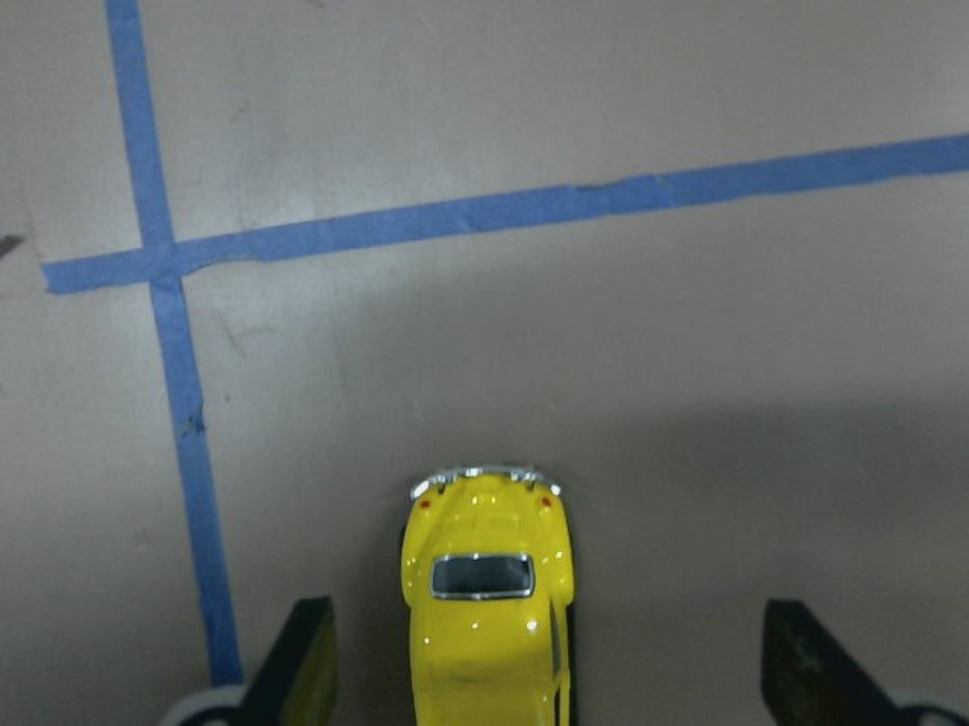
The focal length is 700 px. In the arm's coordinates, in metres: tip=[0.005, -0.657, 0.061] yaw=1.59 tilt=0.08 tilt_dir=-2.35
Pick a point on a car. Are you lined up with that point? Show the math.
Car: at (486, 551)
Where the gripper would land: (541, 583)
Error right in the image ≈ -0.015 m
Error up in the image ≈ 0.008 m
Image right, in the arm's axes = (cos(yaw), sin(yaw)) = (cos(1.59), sin(1.59)) = (-0.019, 1.000)
Image up, in the arm's axes = (-sin(yaw), cos(yaw)) = (-1.000, -0.019)
Move = error right * image right + error up * image up = -0.015 * (-0.019, 1.000) + 0.008 * (-1.000, -0.019) = (-0.008, -0.015) m
Target = tip + move = (0.005, -0.657) + (-0.008, -0.015) = (-0.003, -0.672) m
Distance to move = sqrt((-0.008)^2 + (-0.015)^2) = 0.017 m
Lined up (within 0.02 m)? 0.017 < 0.02, so yes
